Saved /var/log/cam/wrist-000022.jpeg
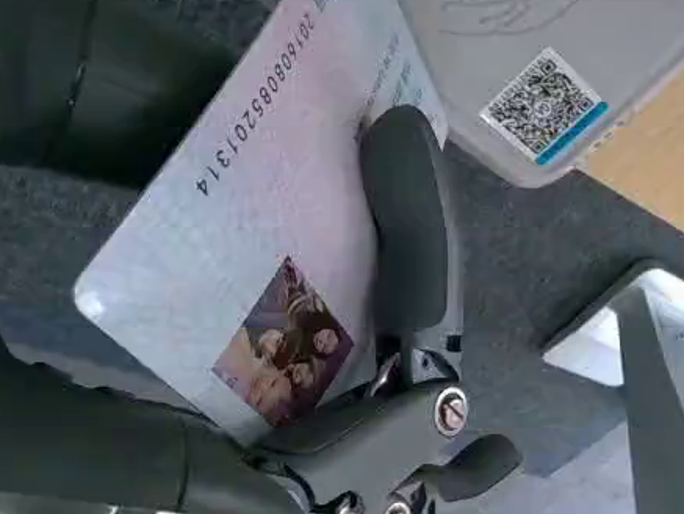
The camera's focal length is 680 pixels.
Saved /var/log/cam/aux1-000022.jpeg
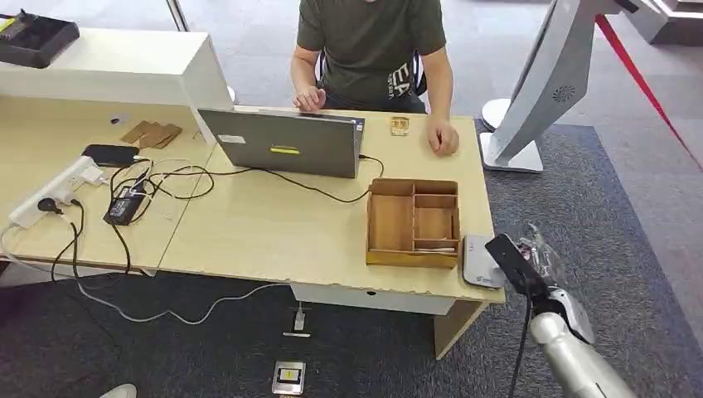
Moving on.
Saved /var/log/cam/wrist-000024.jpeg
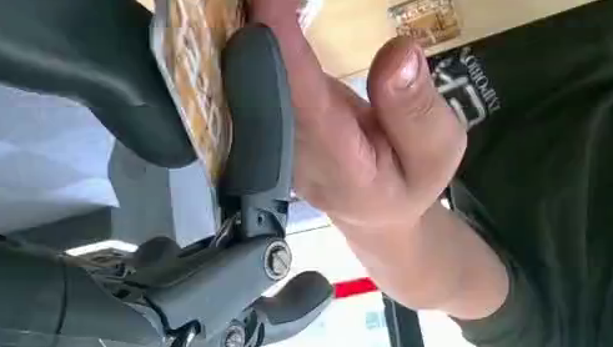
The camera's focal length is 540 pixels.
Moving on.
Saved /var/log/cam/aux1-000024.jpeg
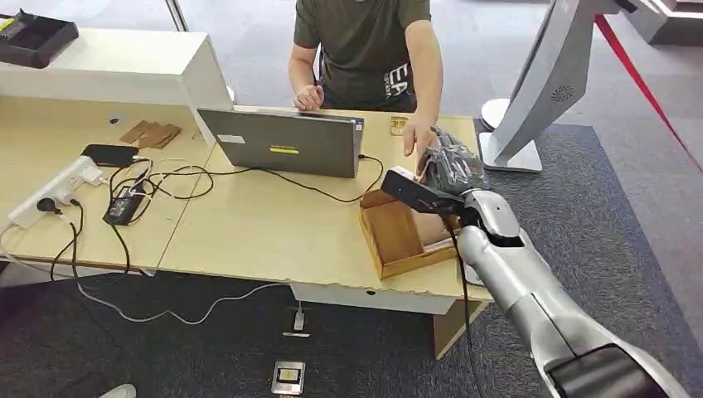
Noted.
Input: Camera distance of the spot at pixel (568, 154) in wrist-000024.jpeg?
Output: Roughly 30.3 inches
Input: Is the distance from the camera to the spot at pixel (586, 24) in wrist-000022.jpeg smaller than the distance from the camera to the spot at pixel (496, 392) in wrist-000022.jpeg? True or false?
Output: True
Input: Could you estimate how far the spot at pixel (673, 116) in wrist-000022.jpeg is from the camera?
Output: Roughly 8.0 inches
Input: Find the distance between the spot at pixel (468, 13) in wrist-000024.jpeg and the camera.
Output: Roughly 21.6 inches
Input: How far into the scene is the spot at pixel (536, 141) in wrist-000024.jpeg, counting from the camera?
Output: Roughly 31.5 inches
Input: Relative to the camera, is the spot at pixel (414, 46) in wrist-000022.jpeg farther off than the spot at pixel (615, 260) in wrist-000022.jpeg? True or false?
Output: False
